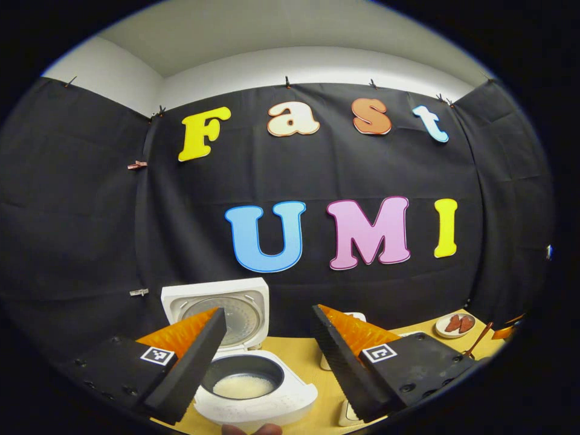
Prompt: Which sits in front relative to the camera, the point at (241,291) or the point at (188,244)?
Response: The point at (241,291).

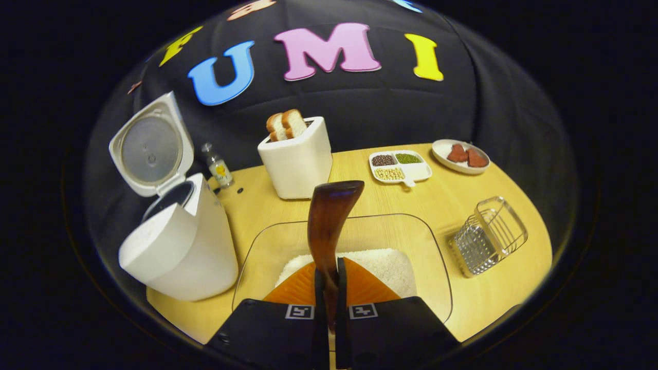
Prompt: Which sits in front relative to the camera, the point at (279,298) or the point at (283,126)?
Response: The point at (279,298).

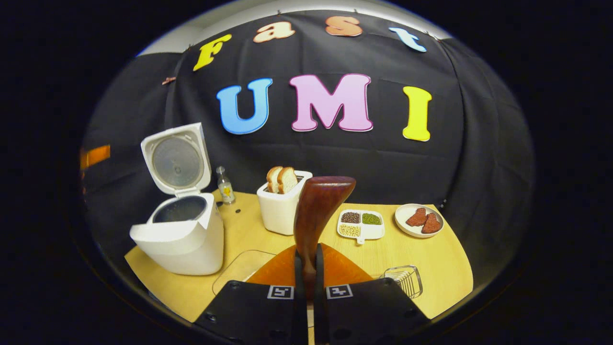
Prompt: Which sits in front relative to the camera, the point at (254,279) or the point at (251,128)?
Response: The point at (254,279).

